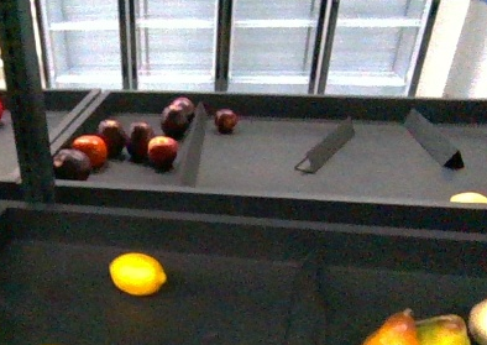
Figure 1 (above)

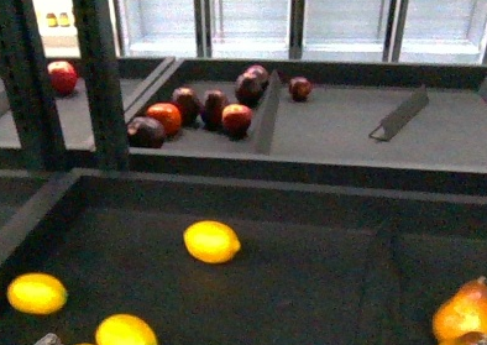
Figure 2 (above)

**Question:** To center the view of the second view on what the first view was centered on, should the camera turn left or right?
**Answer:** right

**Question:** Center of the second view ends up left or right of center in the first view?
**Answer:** left

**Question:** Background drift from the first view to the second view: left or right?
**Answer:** right

